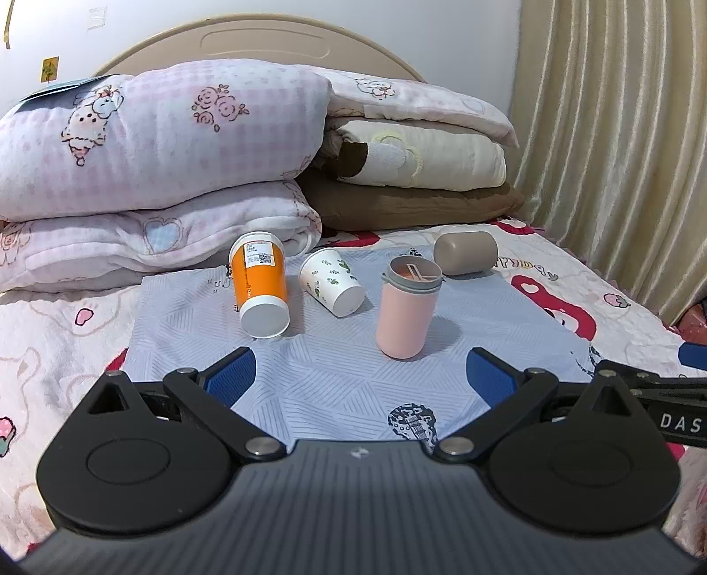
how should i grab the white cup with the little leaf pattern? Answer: gently, so it doesn't get crushed
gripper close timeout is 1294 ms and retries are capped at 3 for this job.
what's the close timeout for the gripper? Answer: the gripper close timeout is 1294 ms.
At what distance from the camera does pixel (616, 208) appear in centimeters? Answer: 83.4 cm
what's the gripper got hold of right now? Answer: nothing, its jaws are open and empty.
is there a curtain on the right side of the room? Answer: yes, there's a beige curtain hanging there.
